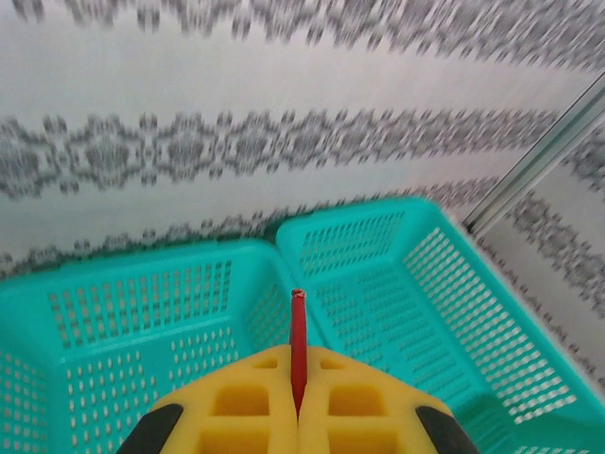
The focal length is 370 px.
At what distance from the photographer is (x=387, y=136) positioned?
41.8cm

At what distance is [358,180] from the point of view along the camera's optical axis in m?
0.46

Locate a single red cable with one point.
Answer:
(298, 326)

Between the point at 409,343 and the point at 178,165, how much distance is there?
1.209 feet

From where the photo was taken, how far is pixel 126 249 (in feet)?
1.23

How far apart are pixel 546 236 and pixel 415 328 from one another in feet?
1.05

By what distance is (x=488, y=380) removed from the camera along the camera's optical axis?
474 millimetres

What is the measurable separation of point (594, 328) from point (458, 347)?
0.910 feet

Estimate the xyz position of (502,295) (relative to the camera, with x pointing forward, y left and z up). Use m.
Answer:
(0.456, -0.255, -0.081)

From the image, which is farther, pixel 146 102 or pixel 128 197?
pixel 128 197

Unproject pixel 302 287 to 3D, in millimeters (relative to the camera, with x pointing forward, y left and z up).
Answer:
(375, -7, -57)

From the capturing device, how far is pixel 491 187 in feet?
2.19

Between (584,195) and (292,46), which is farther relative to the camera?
(584,195)

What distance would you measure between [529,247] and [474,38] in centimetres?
45.1

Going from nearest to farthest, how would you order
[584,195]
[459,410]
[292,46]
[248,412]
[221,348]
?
[248,412] → [292,46] → [221,348] → [459,410] → [584,195]

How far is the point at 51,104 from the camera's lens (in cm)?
23.5

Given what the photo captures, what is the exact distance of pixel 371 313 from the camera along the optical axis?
0.50m

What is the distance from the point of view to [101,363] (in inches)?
14.57
